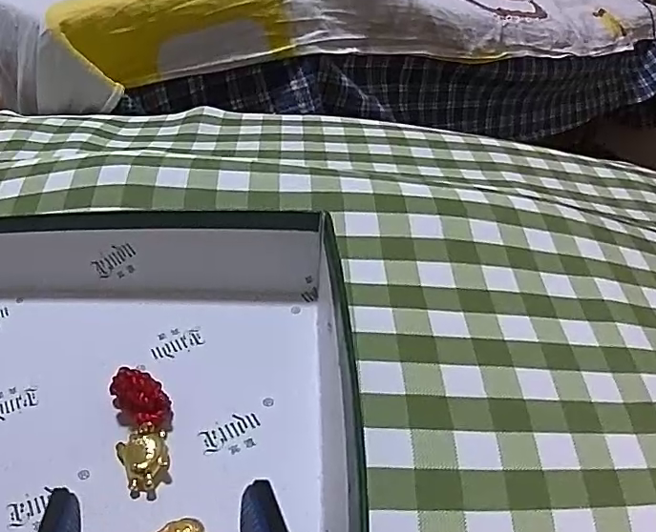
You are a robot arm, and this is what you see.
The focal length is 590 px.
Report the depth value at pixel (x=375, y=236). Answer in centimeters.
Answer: Around 26 centimeters.
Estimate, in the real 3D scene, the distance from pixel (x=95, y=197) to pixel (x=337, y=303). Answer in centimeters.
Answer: It's about 15 centimeters.
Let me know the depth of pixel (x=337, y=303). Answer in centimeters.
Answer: Approximately 17 centimeters.
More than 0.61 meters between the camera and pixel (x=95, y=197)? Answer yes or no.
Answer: No.
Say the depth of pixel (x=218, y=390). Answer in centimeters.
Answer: Estimated at 18 centimeters.
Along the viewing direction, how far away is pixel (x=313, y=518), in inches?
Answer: It's about 6 inches away.
